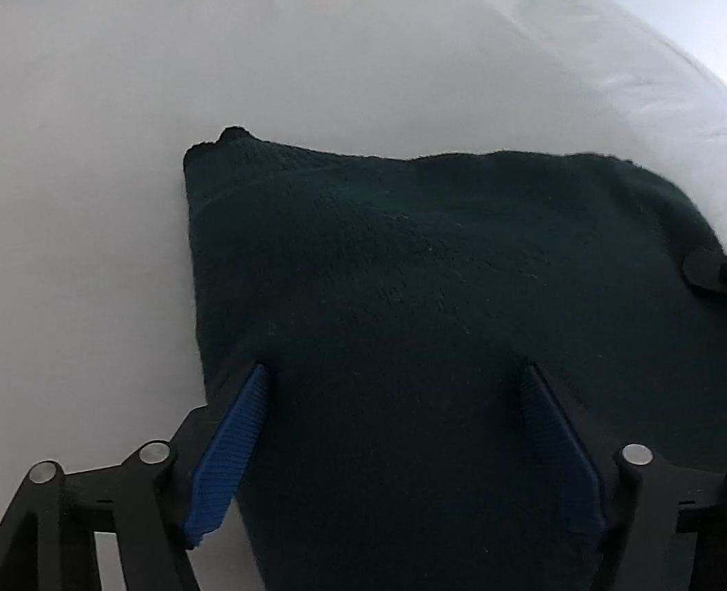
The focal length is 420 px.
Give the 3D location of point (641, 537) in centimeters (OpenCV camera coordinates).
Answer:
(4.5, 4.1, 5.2)

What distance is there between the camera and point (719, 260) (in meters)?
0.19

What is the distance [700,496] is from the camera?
0.191ft

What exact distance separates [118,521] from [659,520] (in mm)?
95

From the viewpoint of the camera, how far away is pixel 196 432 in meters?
0.09

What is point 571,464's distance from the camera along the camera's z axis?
0.08m

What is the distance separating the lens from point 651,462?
0.07 meters

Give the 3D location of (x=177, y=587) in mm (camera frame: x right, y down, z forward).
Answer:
(-29, 44, 49)

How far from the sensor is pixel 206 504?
75mm

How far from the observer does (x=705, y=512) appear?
0.06 metres

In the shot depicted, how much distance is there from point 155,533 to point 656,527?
8.6cm

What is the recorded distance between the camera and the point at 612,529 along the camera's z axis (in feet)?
0.20

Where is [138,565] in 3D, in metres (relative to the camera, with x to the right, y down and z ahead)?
(-0.036, 0.043, 0.052)

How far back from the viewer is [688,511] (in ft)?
0.19
